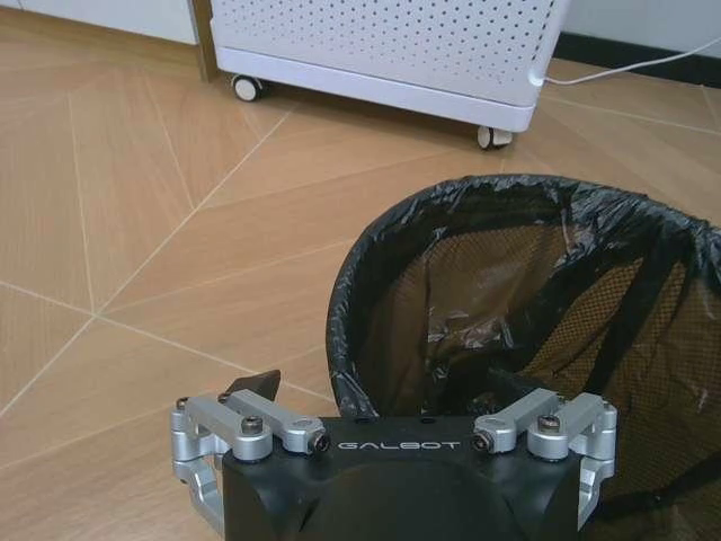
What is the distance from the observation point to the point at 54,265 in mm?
539

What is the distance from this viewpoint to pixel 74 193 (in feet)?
2.06

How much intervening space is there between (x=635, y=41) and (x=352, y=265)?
1.12 metres

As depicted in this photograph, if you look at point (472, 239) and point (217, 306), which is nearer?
point (472, 239)

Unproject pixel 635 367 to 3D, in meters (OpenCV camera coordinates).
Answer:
(0.183, 0.060, 0.300)

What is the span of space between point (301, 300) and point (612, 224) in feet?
1.14

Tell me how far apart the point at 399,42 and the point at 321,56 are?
0.14 m

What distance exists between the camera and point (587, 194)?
10.41 inches

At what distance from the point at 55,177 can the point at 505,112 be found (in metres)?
0.69

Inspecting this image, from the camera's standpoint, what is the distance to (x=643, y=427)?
0.30 meters

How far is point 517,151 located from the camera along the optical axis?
2.555 feet

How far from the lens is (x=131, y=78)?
86.4 cm

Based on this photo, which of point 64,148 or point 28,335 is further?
point 64,148

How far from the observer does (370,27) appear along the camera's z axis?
663 mm

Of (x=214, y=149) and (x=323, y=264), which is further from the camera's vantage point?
(x=214, y=149)

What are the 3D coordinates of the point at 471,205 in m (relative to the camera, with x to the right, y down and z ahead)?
(0.065, -0.045, 0.272)

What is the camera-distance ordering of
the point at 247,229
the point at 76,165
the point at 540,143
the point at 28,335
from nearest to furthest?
the point at 28,335 → the point at 247,229 → the point at 76,165 → the point at 540,143

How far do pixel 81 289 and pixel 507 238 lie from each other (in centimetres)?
48.5

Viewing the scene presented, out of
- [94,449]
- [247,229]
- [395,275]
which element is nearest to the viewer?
[395,275]

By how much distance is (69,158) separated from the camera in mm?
680

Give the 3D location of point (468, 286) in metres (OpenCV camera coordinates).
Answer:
(0.071, 0.005, 0.306)

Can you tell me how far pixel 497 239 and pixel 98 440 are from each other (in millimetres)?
390

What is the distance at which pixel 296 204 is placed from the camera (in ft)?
2.11
